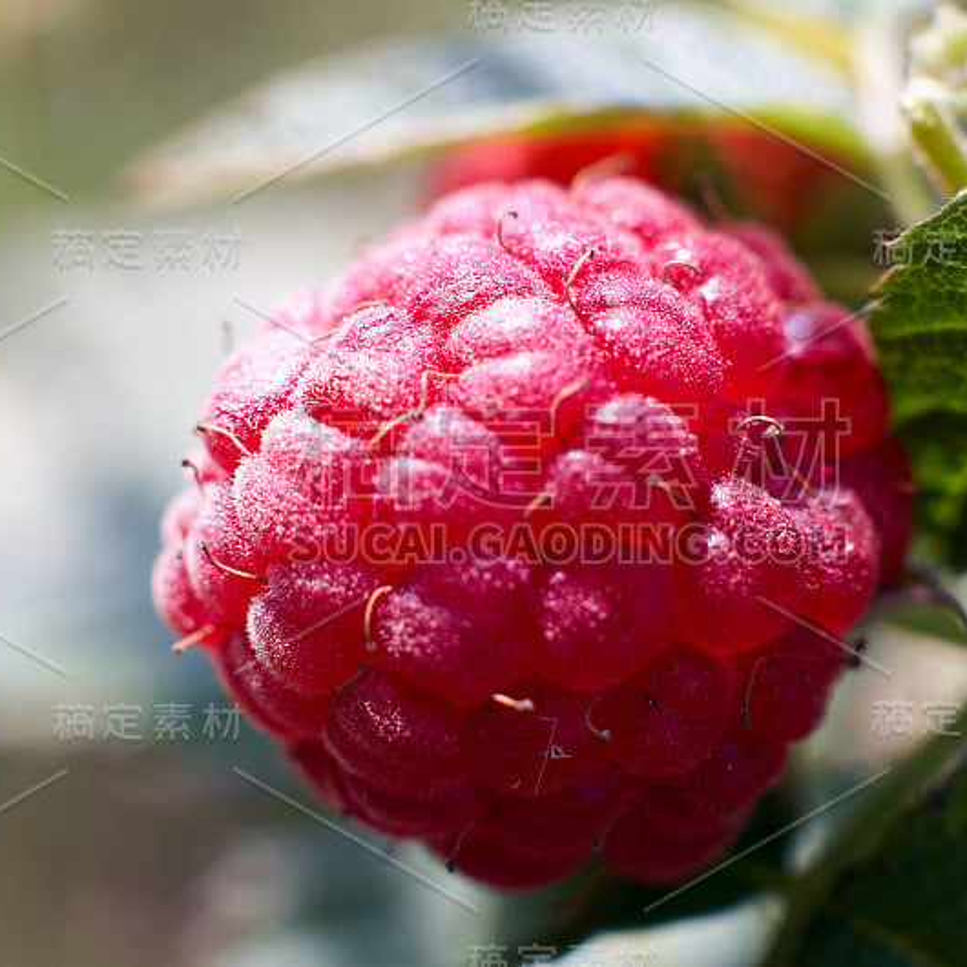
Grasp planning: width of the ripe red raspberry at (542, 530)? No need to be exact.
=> I'd estimate 2 cm.
